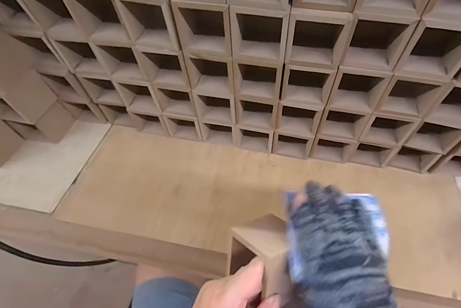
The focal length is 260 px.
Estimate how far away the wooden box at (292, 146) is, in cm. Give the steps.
Edges: (273, 141), (310, 149)
True size: about 6.4 cm
Size in the image = sqrt((310 - 273)^2 + (149 - 141)^2) = 38 px
Depth = focal length * true size / size in the image = 260 * 6.4 / 38 = 43.8 cm
